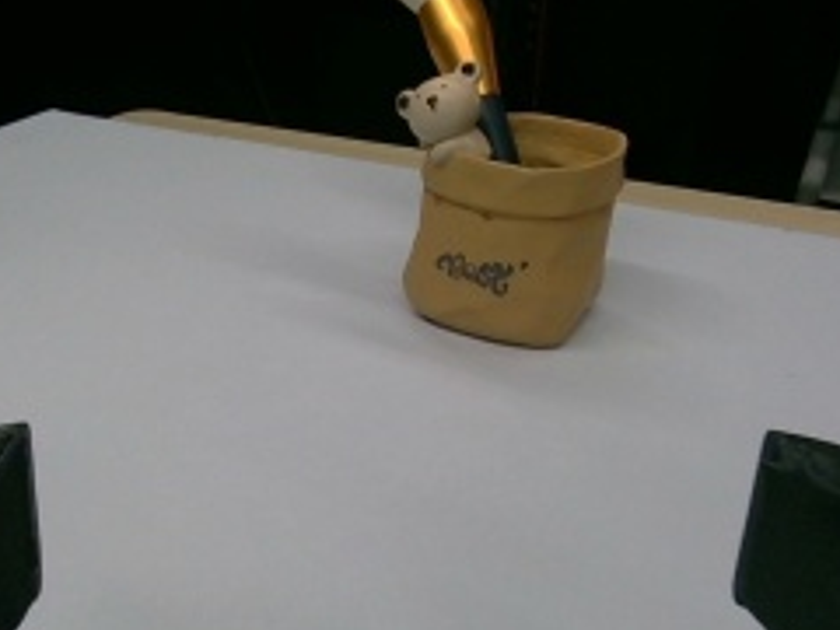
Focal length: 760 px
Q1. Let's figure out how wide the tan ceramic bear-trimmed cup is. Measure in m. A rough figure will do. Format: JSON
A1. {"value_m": 0.07}

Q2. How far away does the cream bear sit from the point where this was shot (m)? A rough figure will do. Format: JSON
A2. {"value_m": 0.28}

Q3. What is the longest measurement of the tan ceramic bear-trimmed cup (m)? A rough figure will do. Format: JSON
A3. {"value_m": 0.10}

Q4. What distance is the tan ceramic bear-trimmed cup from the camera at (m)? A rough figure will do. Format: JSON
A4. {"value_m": 0.30}

